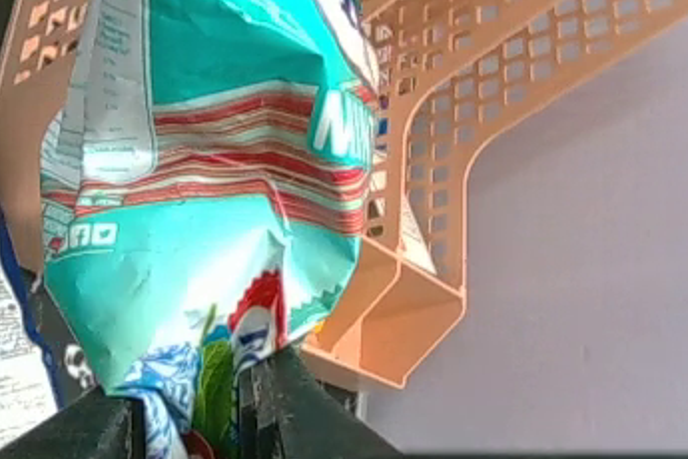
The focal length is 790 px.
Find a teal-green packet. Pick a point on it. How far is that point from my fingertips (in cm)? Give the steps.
Where the fingertips would meet: pixel (210, 341), depth ≈ 14.9 cm
Teal-green packet: pixel (212, 106), depth ≈ 12.0 cm
Forward = object depth - fingertip depth = 12.0 - 14.9 = -2.9 cm
Right of the fingertips ≈ 0.2 cm
Down from the fingertips ≈ -3.9 cm
Straight-line distance = sqrt(forward^2 + right^2 + down^2) = sqrt((-2.9)^2 + 0.2^2 + (-3.9)^2) = 4.9 cm
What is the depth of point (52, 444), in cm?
8.6
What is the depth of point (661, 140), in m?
0.57
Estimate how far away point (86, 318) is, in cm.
11.4
